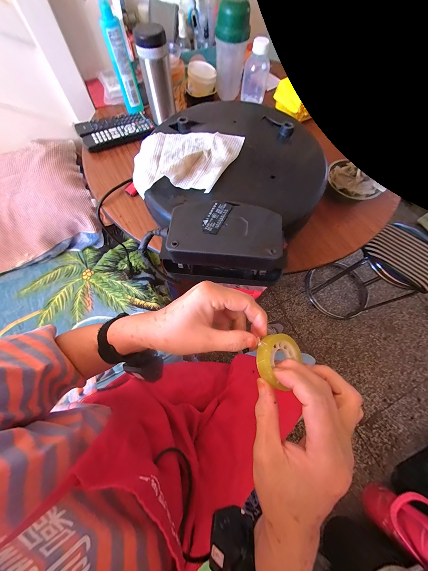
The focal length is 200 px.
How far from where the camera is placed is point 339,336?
3.659ft

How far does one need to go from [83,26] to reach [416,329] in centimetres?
191.3

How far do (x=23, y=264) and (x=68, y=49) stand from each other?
2.159ft

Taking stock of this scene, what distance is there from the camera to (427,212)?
1294 mm

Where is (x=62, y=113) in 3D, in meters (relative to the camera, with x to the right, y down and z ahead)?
(-0.541, -0.616, 0.698)

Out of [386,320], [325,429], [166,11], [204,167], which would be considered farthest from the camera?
[386,320]

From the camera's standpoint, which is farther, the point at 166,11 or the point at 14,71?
the point at 14,71

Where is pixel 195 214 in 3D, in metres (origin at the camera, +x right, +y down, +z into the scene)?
(-0.027, -0.107, 0.293)

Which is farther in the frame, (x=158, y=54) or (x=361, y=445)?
(x=361, y=445)

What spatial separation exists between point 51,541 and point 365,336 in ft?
4.578

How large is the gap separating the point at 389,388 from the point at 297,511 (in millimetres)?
1282

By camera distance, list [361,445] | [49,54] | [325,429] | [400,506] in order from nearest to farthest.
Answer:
[325,429]
[49,54]
[400,506]
[361,445]

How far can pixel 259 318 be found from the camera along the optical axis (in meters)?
0.211

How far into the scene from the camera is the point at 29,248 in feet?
2.103

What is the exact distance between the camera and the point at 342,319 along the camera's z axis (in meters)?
1.146

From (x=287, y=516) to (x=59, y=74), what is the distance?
1.082m

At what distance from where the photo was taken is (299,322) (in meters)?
1.131

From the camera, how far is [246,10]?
0.450 meters

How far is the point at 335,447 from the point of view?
0.147 meters

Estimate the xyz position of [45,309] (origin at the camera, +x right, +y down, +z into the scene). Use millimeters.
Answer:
(-547, 77, 633)

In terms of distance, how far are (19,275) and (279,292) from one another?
3.877 feet

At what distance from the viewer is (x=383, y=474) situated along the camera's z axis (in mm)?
905

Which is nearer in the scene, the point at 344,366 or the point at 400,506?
the point at 400,506
